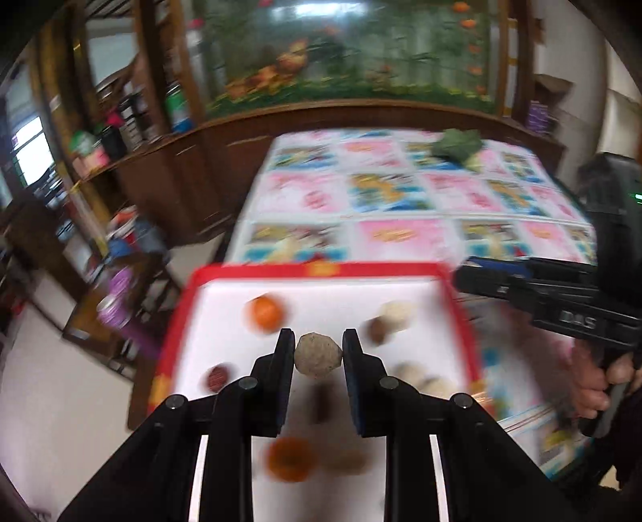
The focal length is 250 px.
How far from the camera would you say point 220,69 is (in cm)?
92.0

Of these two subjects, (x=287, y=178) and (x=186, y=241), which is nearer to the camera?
(x=287, y=178)

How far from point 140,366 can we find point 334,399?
1.902 ft

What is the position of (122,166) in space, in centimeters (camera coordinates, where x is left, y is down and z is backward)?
(116.2, -62.2, -102.4)

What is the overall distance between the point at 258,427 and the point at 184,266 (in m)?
1.556

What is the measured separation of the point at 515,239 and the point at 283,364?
0.381m

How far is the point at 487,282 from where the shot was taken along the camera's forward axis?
13.0 centimetres

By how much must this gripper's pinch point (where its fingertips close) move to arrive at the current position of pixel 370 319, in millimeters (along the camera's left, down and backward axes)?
(-48, 10, -92)

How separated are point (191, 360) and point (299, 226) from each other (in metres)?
0.216

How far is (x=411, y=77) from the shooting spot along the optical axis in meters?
0.971

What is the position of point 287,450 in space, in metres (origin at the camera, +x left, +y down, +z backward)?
(0.020, 0.115, -0.128)

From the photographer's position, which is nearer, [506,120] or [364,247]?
[364,247]

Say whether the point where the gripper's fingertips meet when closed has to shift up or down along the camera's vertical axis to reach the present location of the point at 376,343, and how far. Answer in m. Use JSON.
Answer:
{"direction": "down", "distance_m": 0.027}

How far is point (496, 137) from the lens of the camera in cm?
107.3

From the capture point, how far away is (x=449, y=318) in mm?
217

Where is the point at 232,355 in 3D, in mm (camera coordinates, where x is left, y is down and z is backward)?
(76, 75, -201)

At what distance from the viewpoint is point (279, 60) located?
2.926 ft

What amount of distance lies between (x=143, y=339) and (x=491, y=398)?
0.606m

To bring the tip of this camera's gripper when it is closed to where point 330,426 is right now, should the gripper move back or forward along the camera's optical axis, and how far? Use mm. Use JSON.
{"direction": "forward", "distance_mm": 29}

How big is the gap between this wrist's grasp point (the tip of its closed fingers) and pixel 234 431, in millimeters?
79

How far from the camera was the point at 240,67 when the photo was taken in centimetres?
92.1

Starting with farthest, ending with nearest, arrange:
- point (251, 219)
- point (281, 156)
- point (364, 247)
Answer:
point (281, 156)
point (251, 219)
point (364, 247)

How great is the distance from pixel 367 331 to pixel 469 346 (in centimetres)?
9.5

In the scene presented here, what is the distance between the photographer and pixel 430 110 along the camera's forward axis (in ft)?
3.361

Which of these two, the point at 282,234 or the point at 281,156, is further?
the point at 281,156

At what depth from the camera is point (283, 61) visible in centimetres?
89.4

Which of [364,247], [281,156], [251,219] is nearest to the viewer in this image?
[364,247]
